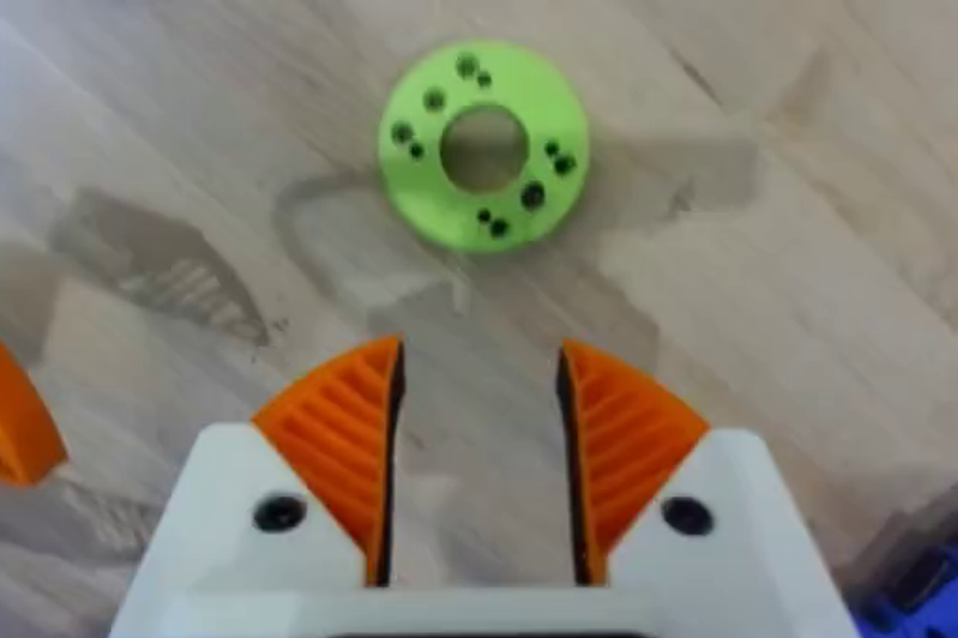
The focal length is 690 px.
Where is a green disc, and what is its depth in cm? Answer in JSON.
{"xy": [477, 76], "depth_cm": 28.0}
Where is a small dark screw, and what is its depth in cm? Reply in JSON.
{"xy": [279, 514], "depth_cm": 13.9}
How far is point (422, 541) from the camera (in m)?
0.35
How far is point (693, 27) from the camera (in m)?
0.29
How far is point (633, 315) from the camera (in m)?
0.33
